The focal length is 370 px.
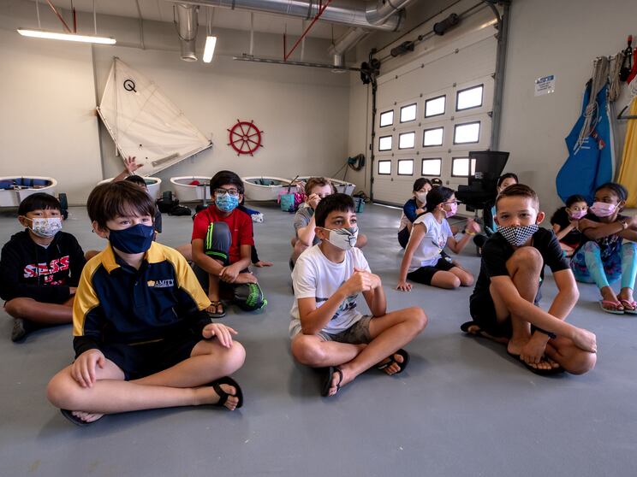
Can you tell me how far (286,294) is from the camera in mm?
2568

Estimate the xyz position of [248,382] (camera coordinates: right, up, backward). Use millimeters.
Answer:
(-277, -571, -1473)

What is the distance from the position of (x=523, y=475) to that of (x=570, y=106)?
194 inches

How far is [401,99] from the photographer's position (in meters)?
8.01

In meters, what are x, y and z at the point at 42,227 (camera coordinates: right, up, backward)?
(-1.39, 0.05, -1.87)

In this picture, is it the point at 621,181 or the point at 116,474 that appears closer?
the point at 116,474

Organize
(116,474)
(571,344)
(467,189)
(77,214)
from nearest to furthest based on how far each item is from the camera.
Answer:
1. (116,474)
2. (571,344)
3. (467,189)
4. (77,214)

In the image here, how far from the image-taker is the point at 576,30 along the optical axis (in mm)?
4479

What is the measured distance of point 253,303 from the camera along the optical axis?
2203mm

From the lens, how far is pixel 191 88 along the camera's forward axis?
878 cm

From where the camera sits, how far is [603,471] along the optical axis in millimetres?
1036

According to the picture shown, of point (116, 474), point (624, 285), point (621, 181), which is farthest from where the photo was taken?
point (621, 181)

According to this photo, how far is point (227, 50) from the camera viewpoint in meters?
8.87

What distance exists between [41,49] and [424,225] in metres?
8.77

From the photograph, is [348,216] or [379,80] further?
[379,80]

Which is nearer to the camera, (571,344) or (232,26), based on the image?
(571,344)

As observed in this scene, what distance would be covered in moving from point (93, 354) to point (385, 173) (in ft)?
27.2

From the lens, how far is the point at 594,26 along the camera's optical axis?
14.0 feet

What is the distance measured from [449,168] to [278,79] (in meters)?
5.12

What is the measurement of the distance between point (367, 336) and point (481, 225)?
452 centimetres

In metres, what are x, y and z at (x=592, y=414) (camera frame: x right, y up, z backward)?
(0.93, -0.60, -1.28)

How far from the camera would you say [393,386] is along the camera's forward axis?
1.44 meters

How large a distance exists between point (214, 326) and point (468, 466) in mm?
879
